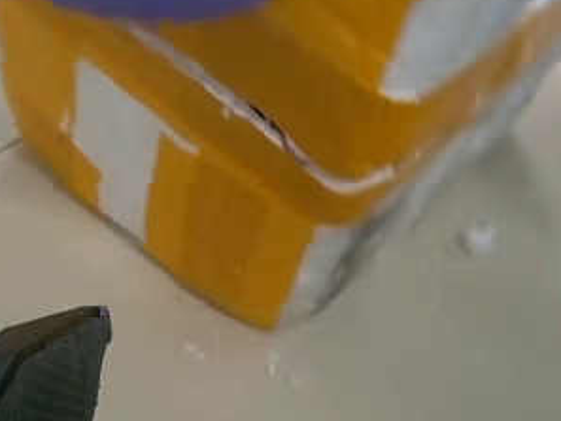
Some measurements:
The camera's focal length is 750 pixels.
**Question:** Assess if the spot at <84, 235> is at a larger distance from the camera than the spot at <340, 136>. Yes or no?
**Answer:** Yes

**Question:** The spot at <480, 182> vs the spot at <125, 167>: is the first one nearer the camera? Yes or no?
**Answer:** No

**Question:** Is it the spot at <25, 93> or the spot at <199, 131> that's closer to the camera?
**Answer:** The spot at <199, 131>

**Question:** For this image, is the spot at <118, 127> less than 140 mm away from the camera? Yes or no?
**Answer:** No

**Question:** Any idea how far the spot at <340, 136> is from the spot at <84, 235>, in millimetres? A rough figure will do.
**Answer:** 144 mm

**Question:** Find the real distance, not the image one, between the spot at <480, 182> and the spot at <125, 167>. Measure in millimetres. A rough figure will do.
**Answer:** 198 mm

